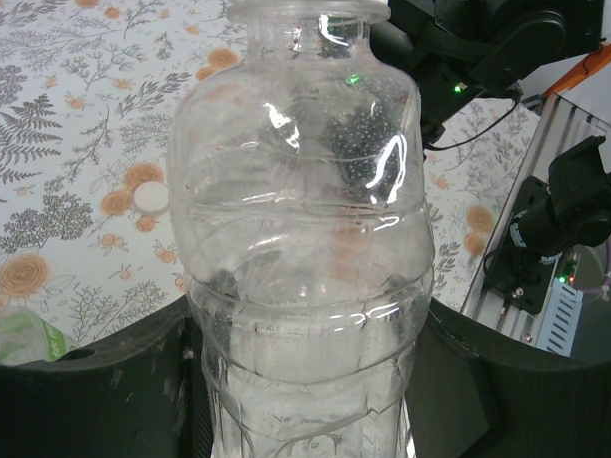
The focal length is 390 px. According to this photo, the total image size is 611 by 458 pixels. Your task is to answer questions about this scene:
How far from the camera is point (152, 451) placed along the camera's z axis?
0.259 feet

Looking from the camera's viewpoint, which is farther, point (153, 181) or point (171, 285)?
point (153, 181)

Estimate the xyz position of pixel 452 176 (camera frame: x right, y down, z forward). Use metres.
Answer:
(0.197, -0.070, 0.523)

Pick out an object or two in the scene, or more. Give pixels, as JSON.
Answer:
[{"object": "clear bottle", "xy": [306, 191]}]

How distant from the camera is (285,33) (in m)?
0.08

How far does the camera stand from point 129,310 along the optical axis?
0.36 metres

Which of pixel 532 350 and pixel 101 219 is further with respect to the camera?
pixel 101 219

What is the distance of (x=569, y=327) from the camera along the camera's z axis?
453 millimetres

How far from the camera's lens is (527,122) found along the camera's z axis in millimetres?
609

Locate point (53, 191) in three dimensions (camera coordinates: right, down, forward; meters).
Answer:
(-0.260, -0.039, 0.402)

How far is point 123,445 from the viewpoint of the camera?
0.227 ft

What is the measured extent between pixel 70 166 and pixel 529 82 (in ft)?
2.31

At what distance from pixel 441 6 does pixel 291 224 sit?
0.26 metres

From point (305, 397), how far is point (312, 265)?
0.03 meters

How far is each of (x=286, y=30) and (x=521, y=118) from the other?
2.102 feet

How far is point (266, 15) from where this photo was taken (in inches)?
3.23

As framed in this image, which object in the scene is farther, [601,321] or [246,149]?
[601,321]

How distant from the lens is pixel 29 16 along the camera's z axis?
502 mm
